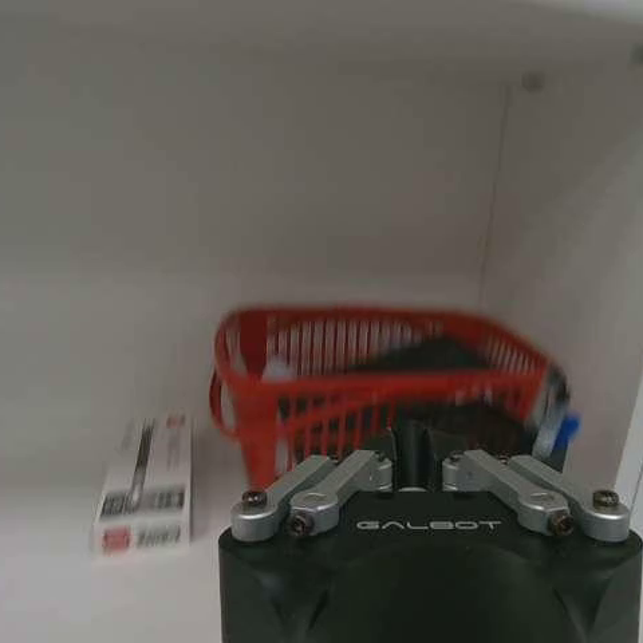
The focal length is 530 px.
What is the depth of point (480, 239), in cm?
51.7
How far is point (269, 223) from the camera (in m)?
0.460
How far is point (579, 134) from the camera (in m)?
0.380
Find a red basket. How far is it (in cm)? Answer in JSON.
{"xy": [335, 409], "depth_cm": 32.2}
